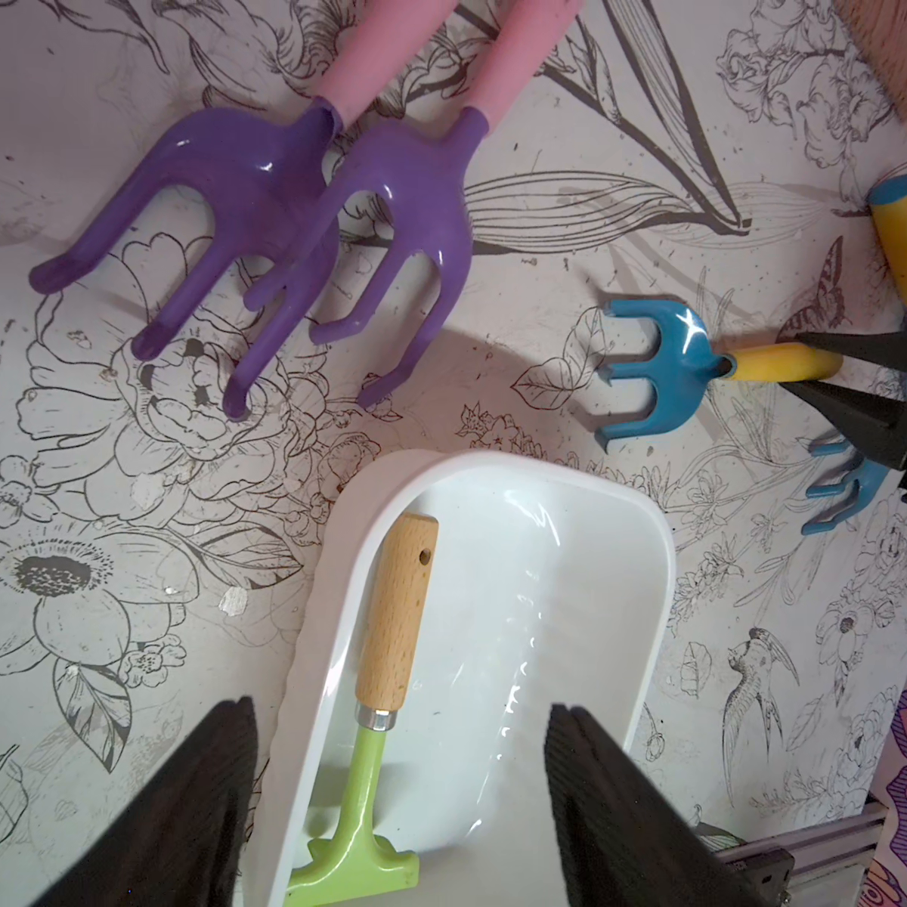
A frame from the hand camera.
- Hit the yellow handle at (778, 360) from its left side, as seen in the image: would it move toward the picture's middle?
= no
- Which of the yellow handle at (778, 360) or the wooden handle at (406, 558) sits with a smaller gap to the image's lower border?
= the wooden handle
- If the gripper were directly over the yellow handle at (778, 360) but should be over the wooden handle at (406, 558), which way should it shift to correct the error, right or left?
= left
